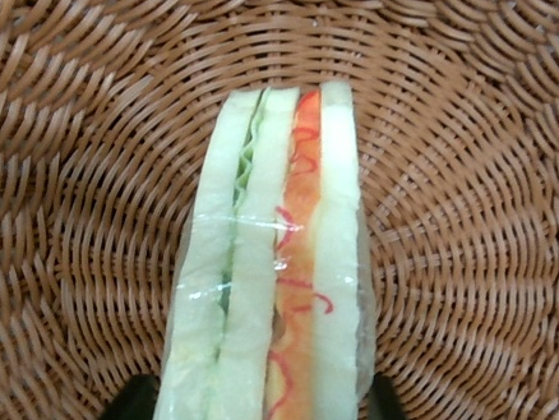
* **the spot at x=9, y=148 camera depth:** 19.0 cm
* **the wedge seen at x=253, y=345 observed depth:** 12.2 cm
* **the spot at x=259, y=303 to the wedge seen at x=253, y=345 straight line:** 1.2 cm
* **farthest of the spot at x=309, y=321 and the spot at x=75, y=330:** the spot at x=75, y=330
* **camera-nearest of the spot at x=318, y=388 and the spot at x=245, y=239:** the spot at x=318, y=388
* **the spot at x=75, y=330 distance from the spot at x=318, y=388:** 14.2 cm
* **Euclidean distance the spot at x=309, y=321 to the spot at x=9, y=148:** 13.6 cm
